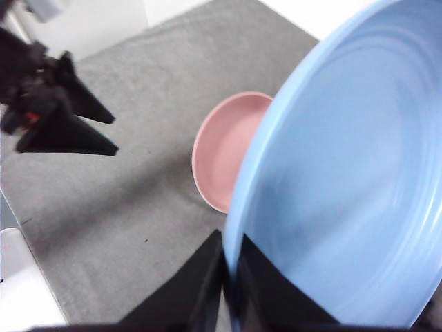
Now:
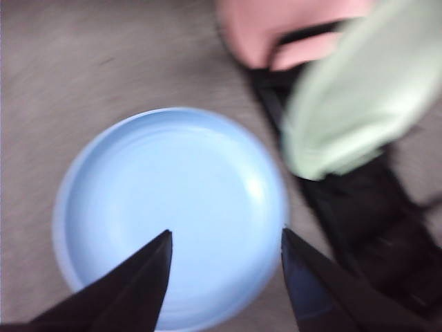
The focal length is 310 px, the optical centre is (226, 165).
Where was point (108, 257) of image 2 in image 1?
out of view
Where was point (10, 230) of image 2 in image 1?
out of view
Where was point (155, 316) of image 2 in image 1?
on the gripper
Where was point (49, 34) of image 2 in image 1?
[110, 234]
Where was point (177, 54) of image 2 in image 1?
[186, 218]
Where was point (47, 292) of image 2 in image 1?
out of view
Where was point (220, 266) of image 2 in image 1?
out of view
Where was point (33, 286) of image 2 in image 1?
out of view
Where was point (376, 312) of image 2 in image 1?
on the gripper
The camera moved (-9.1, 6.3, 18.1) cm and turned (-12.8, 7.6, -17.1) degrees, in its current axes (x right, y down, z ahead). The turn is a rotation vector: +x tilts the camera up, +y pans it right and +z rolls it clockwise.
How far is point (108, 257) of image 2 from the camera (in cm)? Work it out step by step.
In image 1: out of view, so can't triangulate
Estimated depth ~ 26.8 cm
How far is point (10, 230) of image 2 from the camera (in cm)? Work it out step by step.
In image 1: out of view, so can't triangulate
Estimated depth ~ 26.3 cm
